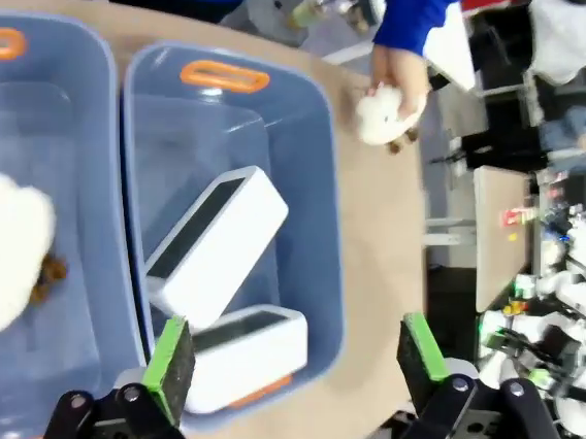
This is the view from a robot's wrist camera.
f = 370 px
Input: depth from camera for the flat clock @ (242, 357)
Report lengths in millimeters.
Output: 278
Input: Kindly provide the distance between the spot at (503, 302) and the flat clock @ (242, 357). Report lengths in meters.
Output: 1.774
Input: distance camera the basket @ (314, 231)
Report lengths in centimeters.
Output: 36.9
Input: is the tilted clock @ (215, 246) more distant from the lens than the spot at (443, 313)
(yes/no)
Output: no
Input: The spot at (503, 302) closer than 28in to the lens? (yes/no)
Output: no
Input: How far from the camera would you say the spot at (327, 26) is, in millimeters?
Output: 1821
